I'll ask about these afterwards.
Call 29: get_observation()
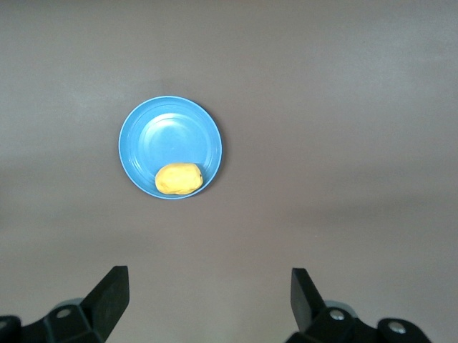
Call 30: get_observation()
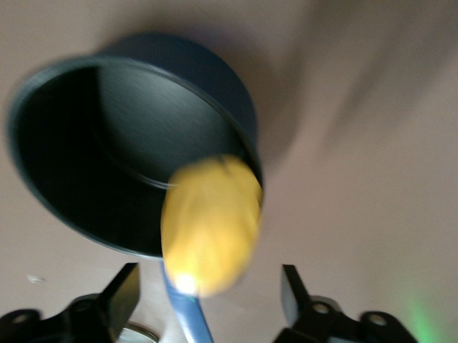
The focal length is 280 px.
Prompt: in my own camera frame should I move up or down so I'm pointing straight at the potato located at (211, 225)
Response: Up.

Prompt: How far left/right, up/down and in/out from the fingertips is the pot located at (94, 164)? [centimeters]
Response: Left 11.4 cm / up 5.6 cm / forward 9.9 cm.

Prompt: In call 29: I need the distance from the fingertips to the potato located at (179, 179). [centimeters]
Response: 36.8 cm.

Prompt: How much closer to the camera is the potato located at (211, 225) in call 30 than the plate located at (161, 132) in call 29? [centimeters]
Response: 38.1 cm.

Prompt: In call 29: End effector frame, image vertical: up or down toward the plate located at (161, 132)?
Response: Up.

